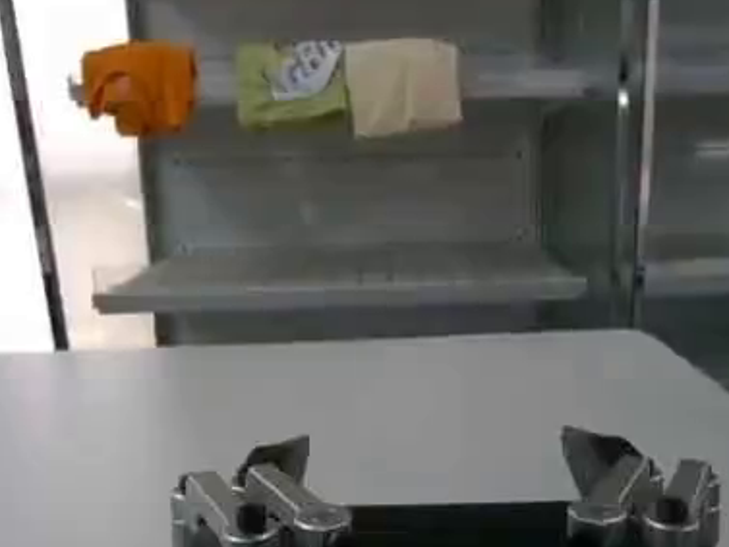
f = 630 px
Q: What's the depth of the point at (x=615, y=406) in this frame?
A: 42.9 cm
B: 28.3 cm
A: A
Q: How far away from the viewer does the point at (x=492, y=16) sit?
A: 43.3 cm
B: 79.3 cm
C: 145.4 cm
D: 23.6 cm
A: C
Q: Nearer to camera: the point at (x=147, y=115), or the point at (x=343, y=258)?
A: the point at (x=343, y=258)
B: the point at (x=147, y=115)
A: B
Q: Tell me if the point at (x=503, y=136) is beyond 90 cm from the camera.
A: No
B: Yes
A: B
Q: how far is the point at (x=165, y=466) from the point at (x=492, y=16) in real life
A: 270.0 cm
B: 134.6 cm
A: B
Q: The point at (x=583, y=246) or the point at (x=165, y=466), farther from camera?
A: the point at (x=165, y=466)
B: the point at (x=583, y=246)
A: B
